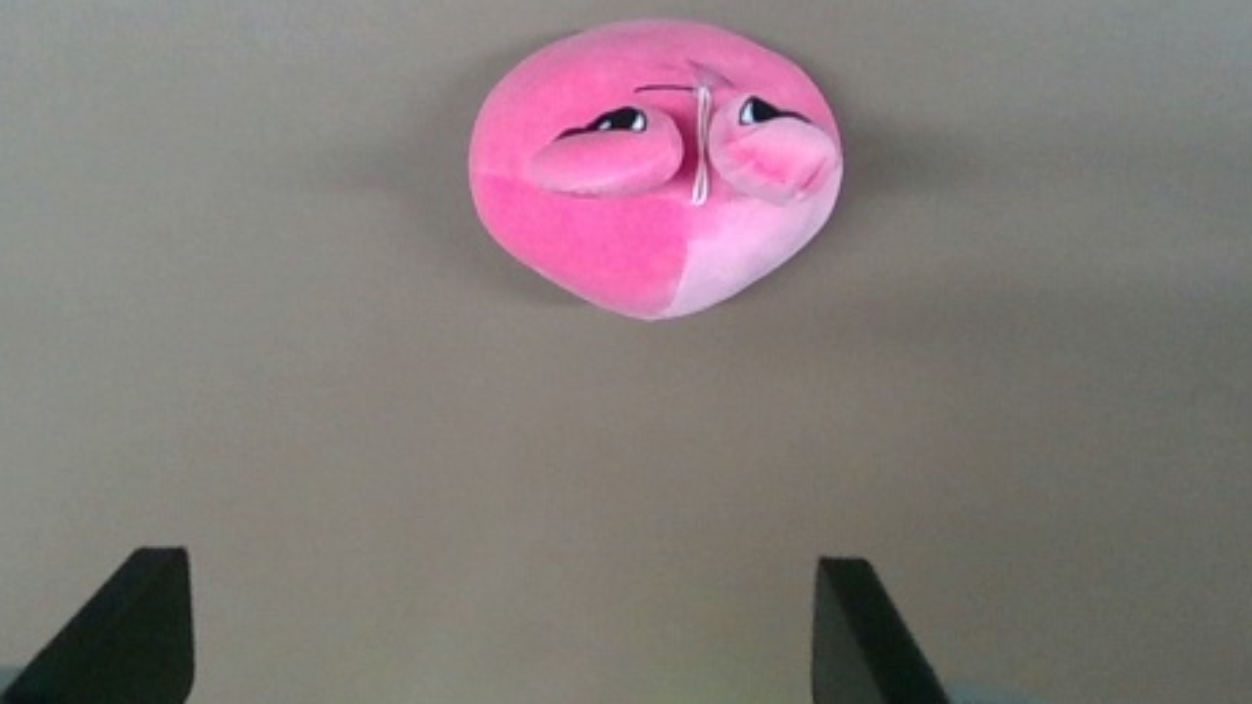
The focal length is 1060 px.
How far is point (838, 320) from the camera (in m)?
0.604
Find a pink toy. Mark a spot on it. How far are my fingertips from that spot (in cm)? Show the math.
Where the fingertips would meet: pixel (503, 624), depth ≈ 16.4 cm
Pink toy: pixel (656, 159), depth ≈ 41.2 cm
Forward = object depth − fingertip depth = 41.2 − 16.4 = 24.8 cm
Right of the fingertips ≈ 4.4 cm
Down from the fingertips ≈ -8.7 cm
Distance = √(forward² + right² + down²) = √(24.8² + 4.4² + (-8.7)²) = 26.6 cm
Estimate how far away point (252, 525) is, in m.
0.656
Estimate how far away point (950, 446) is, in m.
0.615
